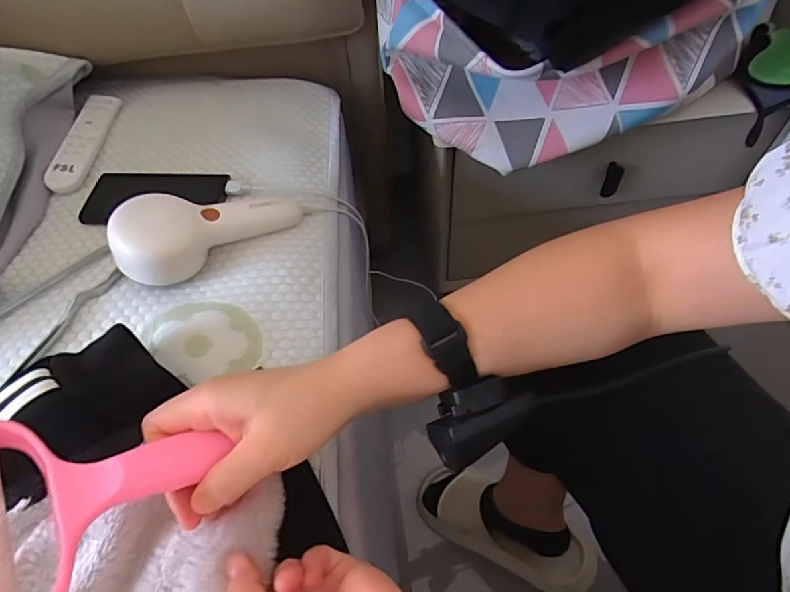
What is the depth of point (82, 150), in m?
0.57
